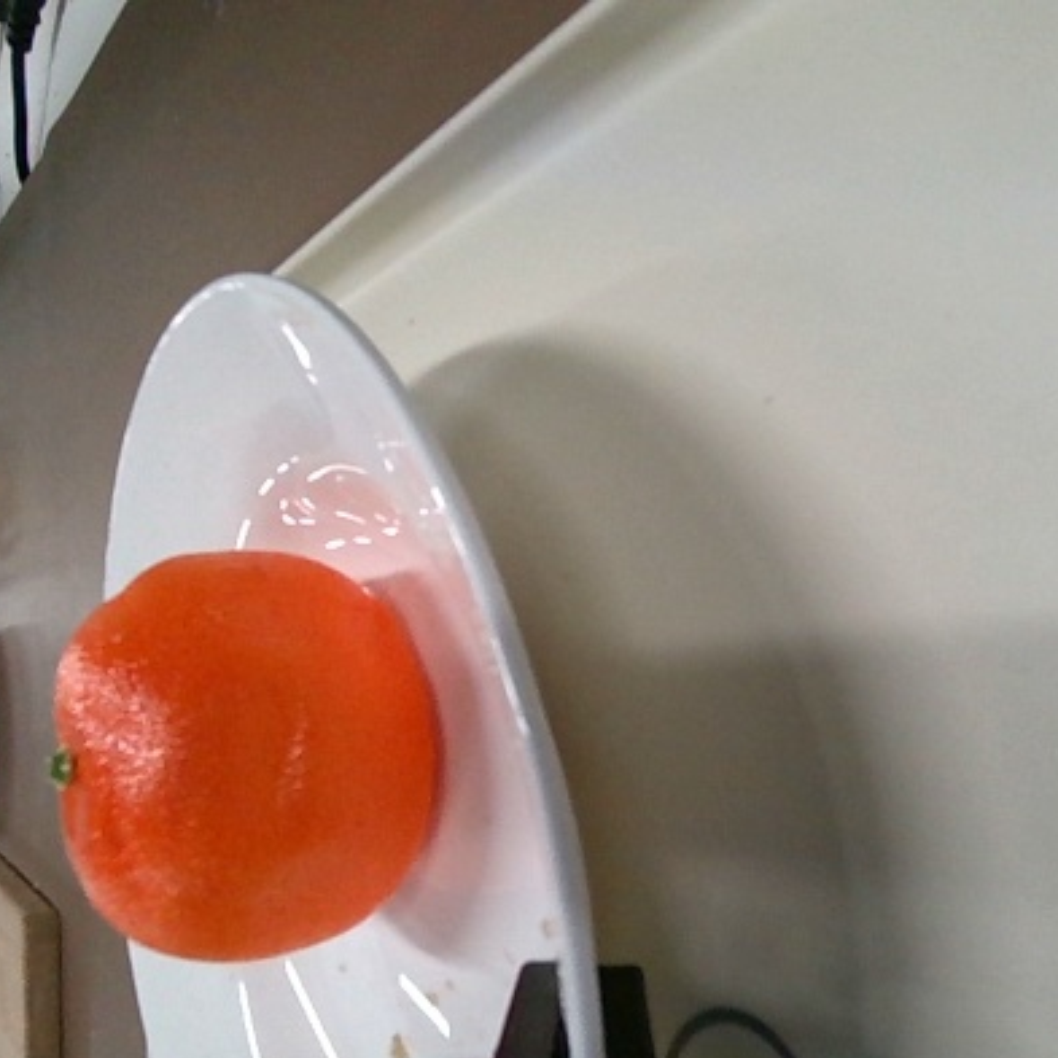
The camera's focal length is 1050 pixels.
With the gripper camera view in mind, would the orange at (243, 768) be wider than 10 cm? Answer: No.
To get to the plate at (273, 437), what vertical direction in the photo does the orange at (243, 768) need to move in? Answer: up
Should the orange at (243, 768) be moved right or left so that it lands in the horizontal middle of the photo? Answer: right
